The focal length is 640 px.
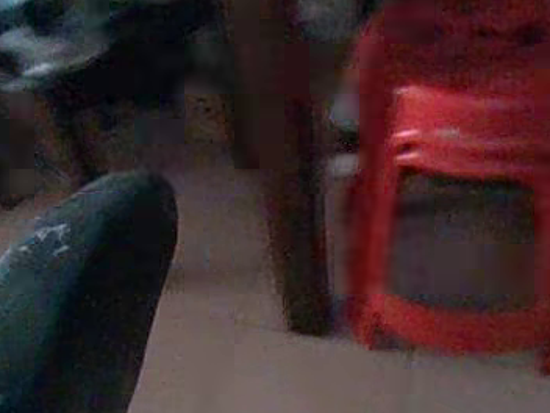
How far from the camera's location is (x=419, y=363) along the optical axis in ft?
3.01

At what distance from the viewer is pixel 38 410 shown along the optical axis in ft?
0.21

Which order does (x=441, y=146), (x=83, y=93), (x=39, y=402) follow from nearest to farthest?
(x=39, y=402) < (x=441, y=146) < (x=83, y=93)

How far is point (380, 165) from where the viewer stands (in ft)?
2.46

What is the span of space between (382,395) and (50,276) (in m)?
0.88

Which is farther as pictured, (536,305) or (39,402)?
(536,305)

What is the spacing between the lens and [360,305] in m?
0.90

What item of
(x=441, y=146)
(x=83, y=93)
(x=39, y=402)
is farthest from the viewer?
(x=83, y=93)

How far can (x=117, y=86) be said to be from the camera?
36.04 inches

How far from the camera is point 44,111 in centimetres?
88.3

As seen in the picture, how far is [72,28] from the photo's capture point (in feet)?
2.74

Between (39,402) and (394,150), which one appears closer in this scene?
(39,402)

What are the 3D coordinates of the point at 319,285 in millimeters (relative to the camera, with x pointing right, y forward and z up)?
(63, 904, -109)

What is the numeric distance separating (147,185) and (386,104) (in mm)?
647

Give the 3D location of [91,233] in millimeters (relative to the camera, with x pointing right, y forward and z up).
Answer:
(-21, 76, -3)

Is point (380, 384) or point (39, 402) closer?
point (39, 402)

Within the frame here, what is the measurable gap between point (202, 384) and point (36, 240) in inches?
35.68

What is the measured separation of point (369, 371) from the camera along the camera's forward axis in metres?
0.92

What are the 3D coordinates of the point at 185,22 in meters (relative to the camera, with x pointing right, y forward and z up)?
(-0.137, 0.990, 0.284)

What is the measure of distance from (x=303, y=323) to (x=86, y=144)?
39.7cm

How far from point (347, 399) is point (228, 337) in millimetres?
205

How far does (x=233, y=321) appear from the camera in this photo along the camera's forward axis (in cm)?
100.8

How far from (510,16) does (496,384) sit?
1.629 feet
